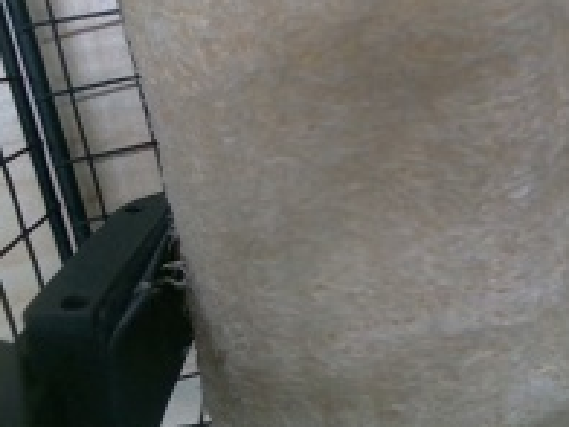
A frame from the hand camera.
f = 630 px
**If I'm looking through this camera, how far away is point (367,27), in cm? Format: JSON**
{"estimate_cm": 4.8}

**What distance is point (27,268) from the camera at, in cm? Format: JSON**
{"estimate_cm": 14.1}

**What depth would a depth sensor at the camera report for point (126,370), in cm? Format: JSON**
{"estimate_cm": 7.4}

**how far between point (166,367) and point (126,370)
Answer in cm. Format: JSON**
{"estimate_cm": 1.4}

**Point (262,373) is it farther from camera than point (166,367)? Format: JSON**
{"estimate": false}

